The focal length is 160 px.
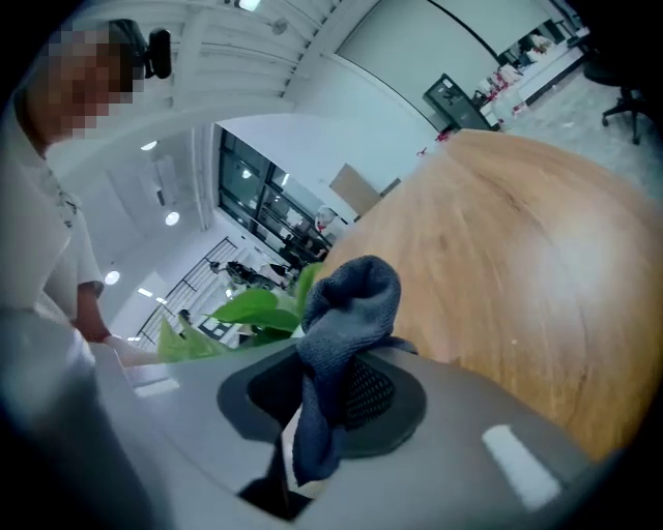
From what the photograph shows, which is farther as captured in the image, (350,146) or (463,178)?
(350,146)

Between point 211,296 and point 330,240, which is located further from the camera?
point 211,296

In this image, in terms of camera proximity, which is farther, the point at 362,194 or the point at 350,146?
the point at 362,194

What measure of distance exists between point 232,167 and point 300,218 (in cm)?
295.5

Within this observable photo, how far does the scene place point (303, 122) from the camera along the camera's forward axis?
2349 millimetres

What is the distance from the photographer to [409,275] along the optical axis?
0.26 metres

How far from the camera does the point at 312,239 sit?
3.17m

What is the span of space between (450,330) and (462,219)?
195 millimetres

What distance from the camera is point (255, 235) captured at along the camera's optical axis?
19.928 ft

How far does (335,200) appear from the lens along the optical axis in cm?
326.7

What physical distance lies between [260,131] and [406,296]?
420.1 cm

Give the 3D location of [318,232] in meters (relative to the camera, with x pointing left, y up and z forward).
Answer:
(0.193, 0.567, 3.007)

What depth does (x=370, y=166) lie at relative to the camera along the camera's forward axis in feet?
8.17

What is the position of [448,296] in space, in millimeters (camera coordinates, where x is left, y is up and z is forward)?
(-155, -46, 170)

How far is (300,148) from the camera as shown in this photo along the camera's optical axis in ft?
9.00

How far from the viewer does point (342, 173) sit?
9.130 feet

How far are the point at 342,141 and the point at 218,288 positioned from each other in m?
6.79

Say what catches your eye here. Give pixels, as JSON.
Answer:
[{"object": "dark blue-grey cloth", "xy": [347, 311]}]
